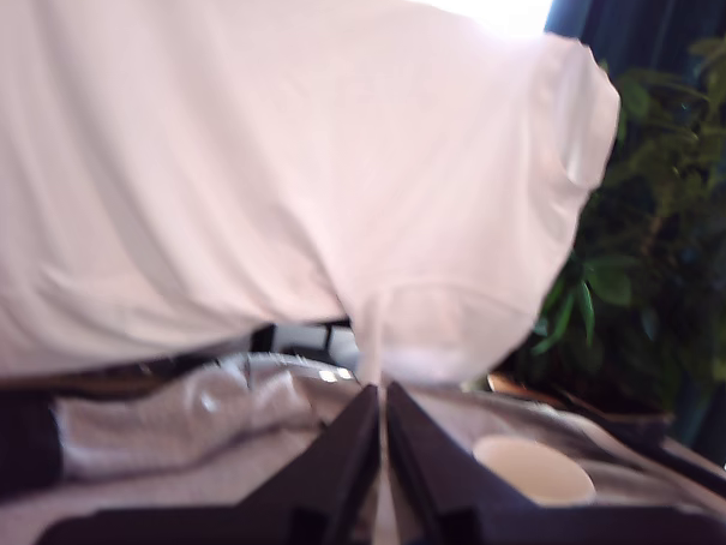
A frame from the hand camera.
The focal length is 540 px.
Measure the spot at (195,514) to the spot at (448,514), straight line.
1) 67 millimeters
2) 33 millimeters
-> 2
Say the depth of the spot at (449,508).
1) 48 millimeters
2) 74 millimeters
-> 2
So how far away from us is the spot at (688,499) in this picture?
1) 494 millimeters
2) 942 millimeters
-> 1
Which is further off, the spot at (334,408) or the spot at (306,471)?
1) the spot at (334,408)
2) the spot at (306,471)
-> 1
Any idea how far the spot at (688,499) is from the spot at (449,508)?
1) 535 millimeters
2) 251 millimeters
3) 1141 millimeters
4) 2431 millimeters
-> 1
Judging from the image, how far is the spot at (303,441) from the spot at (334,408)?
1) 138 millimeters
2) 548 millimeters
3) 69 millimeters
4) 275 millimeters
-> 3
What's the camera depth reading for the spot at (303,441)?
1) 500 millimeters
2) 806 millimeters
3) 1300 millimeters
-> 1
